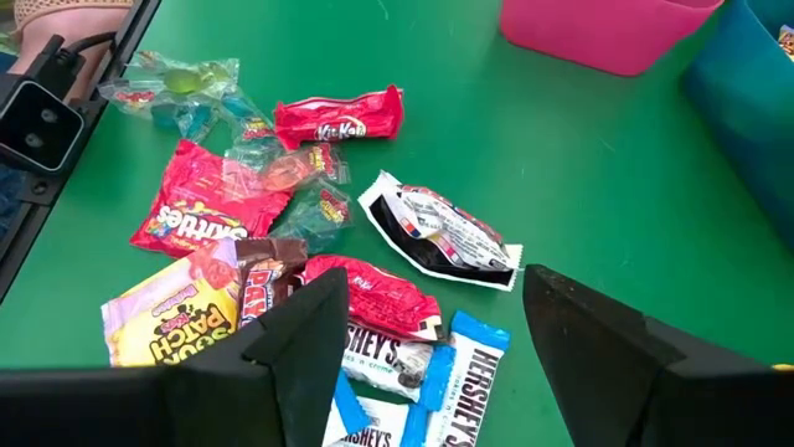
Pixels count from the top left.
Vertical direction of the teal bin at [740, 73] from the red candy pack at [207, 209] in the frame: up
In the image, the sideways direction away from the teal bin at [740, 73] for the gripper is left.
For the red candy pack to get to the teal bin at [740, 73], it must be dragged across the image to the right.
